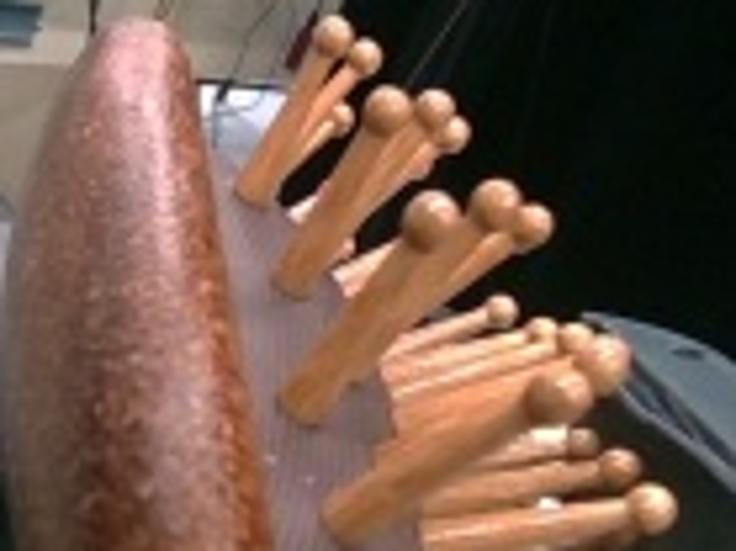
(1) How far into the scene is point [526, 18], counting from the camera in feet? Round it.
Solution: 5
(2) Say the depth of point [590, 241]. Answer in feet. Round it.
Solution: 5
(3) Note to self: check how much farther point [685, 262] is from the camera than point [145, 362]. Answer in feet. Round it.
Solution: 5
(4) Point [463, 166] closer than 2 ft to the lens?
Solution: nope
(5) Give me the depth of point [595, 98]. Answer in feet. Round it.
Solution: 5
(6) What is the distance between the camera and point [2, 2] in feet? Round it.
Solution: 5
